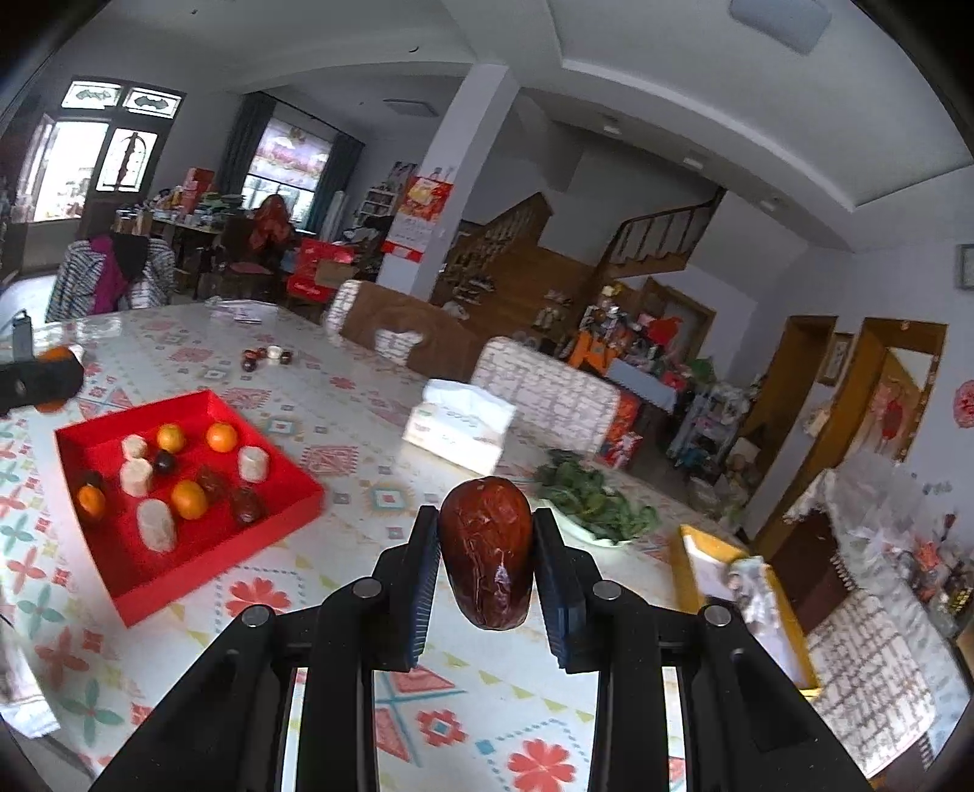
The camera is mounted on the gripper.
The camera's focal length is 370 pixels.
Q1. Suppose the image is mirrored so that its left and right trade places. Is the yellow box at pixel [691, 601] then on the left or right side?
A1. Left.

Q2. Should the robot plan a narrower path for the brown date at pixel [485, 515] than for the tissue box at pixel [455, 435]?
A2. Yes.

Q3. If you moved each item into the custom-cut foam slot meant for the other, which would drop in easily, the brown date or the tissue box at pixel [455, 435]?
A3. The brown date.

